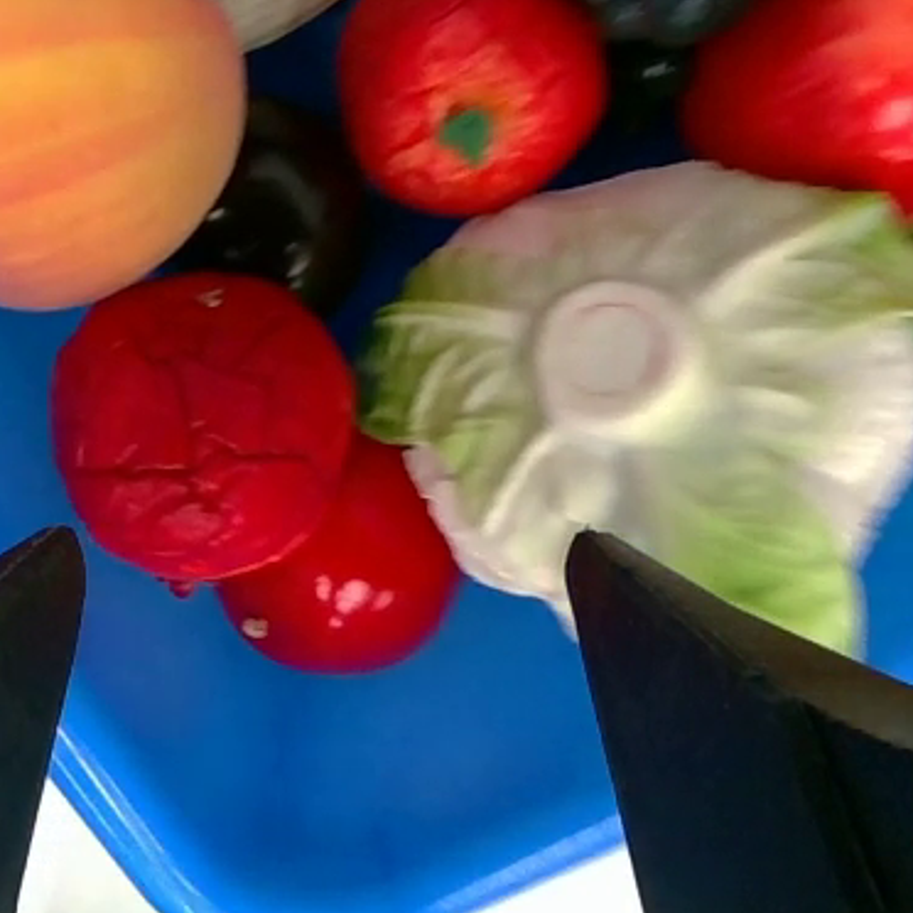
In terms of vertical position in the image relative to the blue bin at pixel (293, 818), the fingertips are further up.
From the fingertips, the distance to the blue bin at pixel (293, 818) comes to 4.4 inches.
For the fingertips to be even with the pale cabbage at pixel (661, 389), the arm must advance 1.8 inches.
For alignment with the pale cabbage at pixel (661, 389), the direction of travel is right.
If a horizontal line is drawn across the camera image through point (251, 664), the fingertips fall above it.
